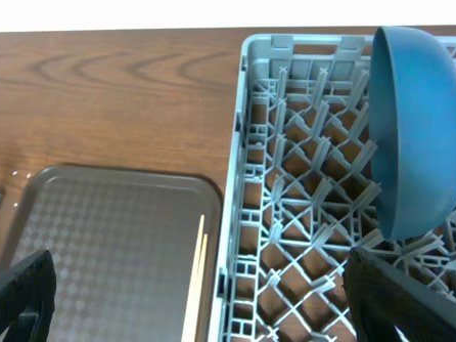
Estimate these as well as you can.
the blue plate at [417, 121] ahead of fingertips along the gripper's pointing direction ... 14.5 centimetres
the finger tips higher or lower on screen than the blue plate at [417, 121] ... lower
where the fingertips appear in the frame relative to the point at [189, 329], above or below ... above
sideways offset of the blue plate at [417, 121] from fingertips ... 14.7 centimetres right
